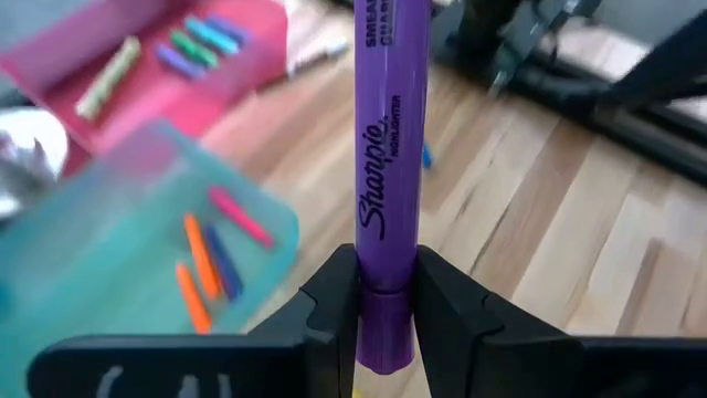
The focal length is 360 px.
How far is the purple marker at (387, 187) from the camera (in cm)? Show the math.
Real size ≈ 1.5 cm
Edge pixels: (356, 187), (420, 187)
Size in pixels = 420 − 356 = 64 px
Depth = focal length × real size / size in pixels = 360 × 1.5 / 64 = 8.4 cm
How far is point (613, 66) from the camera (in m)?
0.454
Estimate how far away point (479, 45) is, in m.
0.420
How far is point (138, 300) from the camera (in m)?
0.317
